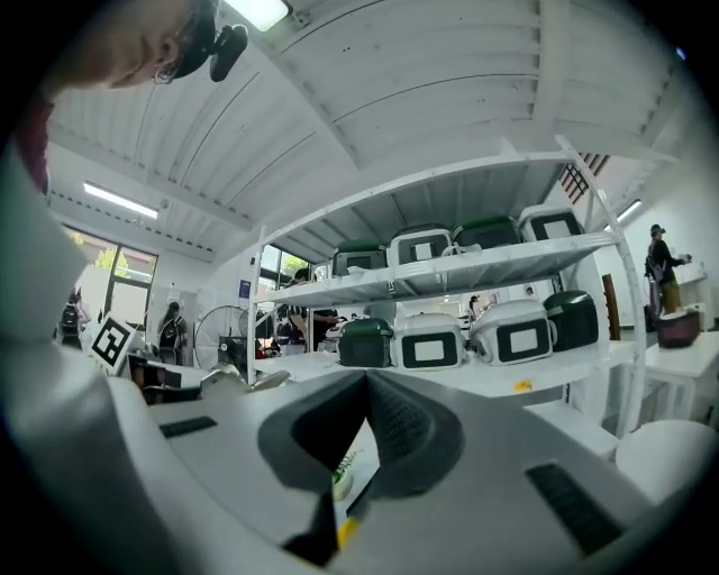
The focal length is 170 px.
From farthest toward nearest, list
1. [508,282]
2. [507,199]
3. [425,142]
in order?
[425,142] → [508,282] → [507,199]

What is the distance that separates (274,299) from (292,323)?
0.79 m

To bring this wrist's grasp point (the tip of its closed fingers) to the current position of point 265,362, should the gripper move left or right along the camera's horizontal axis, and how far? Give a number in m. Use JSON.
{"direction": "left", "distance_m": 0.621}

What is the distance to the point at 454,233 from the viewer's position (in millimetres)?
709

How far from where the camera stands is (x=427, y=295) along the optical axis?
3.709ft

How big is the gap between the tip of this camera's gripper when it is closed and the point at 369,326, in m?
0.77

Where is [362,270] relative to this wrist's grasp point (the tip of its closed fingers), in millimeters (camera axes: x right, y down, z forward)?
(-4, -113, 576)

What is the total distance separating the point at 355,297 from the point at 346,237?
435 millimetres

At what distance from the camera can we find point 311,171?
1.67m

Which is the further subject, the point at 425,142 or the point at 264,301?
the point at 425,142

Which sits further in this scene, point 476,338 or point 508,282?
point 508,282

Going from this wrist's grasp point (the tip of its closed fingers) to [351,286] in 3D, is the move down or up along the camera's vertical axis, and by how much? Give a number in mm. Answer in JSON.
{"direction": "up", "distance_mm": 45}

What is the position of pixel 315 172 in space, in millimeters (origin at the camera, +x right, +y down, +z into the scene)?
(-574, -1295, 1694)

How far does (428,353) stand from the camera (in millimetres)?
674

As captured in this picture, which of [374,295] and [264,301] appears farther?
[374,295]

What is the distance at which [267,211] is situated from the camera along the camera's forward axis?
2.22 meters

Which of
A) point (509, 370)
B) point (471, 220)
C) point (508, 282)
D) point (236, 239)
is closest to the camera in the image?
point (509, 370)

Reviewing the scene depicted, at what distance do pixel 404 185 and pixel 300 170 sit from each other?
1559 millimetres

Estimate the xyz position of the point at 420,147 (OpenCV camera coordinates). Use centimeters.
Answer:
(53.8, -132.9, 132.8)

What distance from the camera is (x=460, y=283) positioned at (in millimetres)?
884

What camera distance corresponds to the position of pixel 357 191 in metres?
1.60

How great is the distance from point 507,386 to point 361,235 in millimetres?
1139

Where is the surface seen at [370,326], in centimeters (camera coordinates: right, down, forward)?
(2.6, 21.4, 85.7)

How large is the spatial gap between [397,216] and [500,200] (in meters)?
0.63

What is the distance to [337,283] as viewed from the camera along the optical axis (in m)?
0.73

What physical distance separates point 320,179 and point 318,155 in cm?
30.6

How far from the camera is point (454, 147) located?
121.3cm
